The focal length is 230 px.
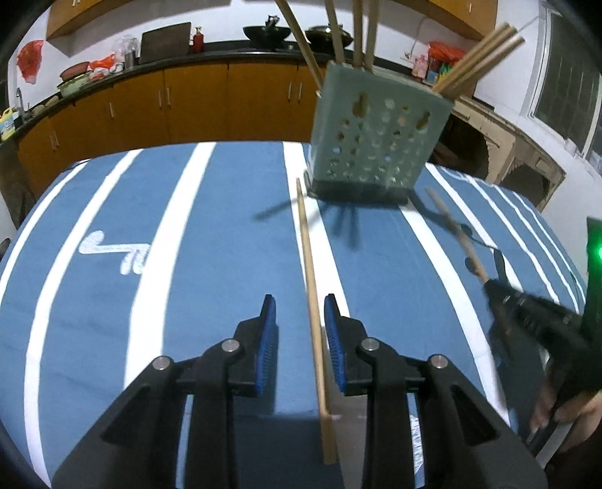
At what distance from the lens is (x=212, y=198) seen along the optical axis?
228 mm

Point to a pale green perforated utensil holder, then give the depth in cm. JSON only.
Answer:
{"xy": [380, 139], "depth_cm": 19.8}

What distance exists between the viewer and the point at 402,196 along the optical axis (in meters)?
0.261

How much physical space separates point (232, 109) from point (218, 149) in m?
1.084

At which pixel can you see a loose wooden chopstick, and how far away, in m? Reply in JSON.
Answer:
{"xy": [310, 271], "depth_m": 0.178}

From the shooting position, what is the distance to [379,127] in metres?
0.188

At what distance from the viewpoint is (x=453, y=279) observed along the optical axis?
19.5cm

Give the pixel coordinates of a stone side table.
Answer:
[508, 151]

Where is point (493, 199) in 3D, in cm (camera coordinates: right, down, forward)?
(41.5, -9.8, 36.0)

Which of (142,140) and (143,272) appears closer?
(143,272)

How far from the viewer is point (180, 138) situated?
47.05 inches

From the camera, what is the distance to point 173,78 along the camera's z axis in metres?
0.888

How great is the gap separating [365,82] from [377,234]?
14.5 cm

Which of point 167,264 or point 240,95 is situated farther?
point 240,95

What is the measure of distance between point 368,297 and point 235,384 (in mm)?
131

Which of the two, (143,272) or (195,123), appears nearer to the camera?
(143,272)

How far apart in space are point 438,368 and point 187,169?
31.2 cm

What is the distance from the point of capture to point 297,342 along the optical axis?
0.142 m

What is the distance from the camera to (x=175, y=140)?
119.4 centimetres

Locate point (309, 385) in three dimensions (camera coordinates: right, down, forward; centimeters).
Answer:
(0.6, 8.6, 12.2)
